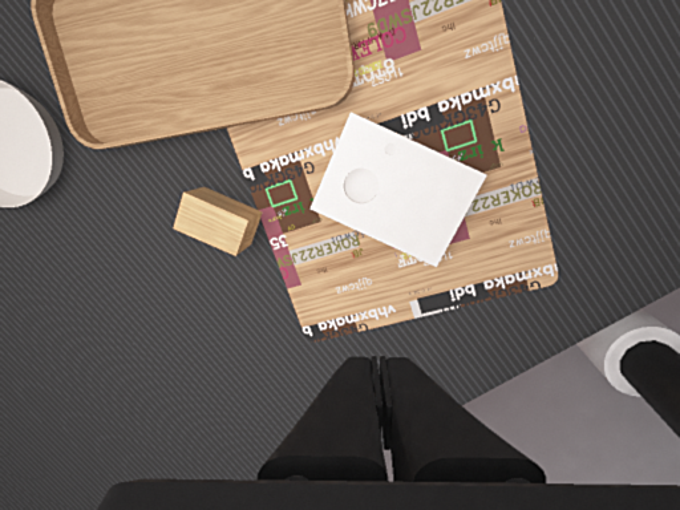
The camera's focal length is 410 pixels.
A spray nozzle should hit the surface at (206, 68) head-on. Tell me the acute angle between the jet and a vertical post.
0 degrees

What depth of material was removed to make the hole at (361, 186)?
1 centimetre

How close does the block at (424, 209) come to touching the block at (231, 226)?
7 centimetres

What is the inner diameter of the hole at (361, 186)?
4 centimetres

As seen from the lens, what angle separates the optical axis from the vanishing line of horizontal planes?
72 degrees

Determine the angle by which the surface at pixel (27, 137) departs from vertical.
90 degrees

